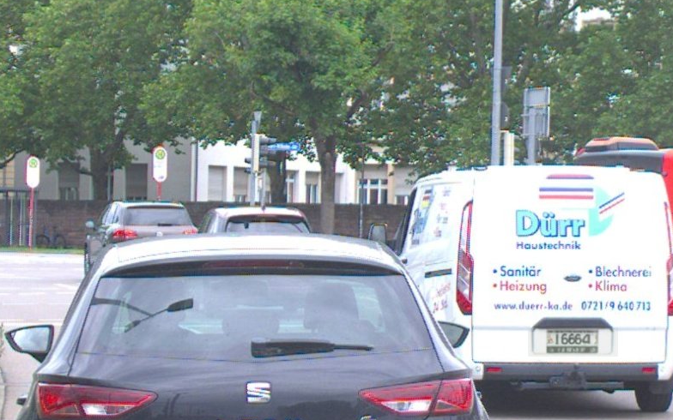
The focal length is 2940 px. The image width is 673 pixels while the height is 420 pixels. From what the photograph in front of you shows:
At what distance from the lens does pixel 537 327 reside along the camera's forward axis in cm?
2248

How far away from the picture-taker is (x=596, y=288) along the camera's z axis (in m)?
22.5

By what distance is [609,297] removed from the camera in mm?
22519

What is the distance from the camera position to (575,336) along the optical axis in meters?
22.4

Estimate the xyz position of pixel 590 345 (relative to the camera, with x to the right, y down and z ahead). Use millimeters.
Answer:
(1942, 1030, 22478)

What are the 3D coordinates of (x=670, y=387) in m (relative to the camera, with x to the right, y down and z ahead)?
(2.66, 1.40, 23.37)

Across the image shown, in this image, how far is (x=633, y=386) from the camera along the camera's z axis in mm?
22781

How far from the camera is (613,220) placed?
22.6 meters

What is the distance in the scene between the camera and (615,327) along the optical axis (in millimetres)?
22537

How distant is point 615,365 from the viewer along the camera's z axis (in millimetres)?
22530

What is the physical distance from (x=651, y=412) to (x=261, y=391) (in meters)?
14.2

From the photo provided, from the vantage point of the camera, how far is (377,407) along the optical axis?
31.8 ft

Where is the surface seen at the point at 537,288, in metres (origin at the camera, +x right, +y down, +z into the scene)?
(1.54, 0.60, 22.47)
